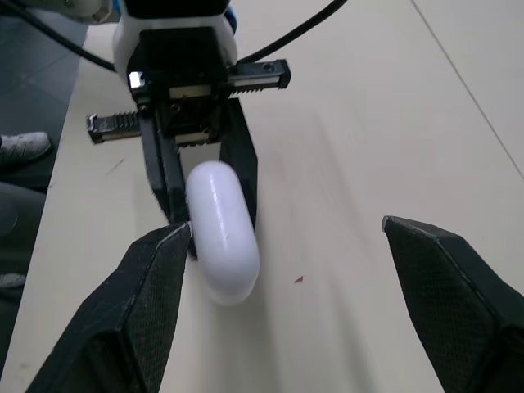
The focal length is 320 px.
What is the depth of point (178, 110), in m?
0.146
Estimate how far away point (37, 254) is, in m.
0.197
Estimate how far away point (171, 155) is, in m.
0.137
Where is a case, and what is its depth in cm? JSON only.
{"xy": [223, 230], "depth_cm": 10.5}
